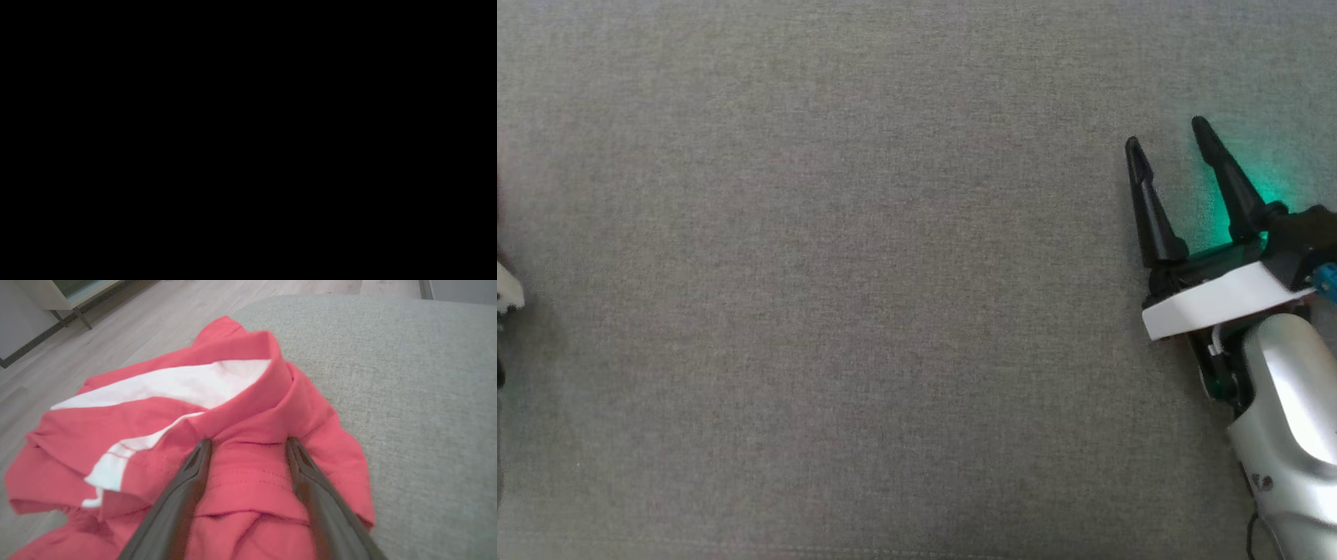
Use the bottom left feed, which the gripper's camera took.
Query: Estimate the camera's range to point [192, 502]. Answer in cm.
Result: 7.5 cm
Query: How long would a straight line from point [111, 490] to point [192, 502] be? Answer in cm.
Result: 4.0 cm
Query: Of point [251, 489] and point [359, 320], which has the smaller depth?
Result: point [251, 489]
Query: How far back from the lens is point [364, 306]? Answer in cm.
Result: 17.3 cm
